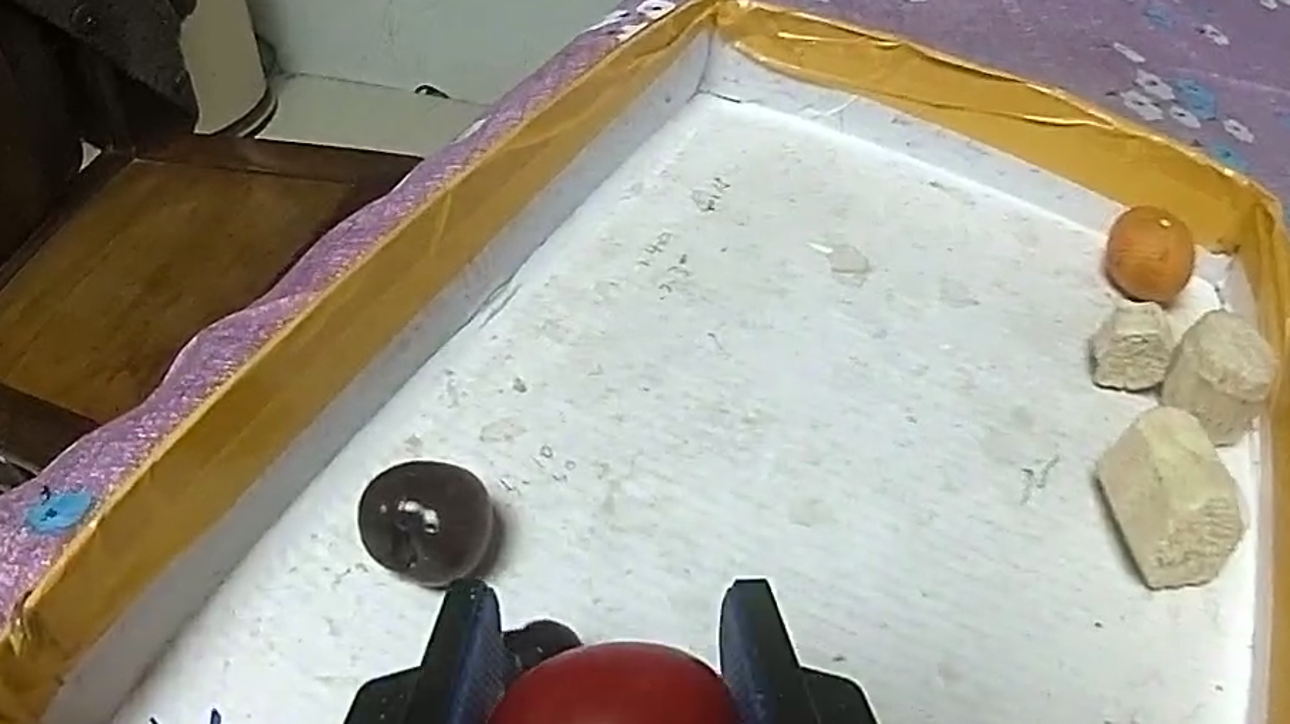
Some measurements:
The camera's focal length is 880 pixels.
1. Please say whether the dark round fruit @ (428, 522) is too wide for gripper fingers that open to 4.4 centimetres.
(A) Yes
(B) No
B
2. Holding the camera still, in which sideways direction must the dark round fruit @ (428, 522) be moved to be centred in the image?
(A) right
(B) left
A
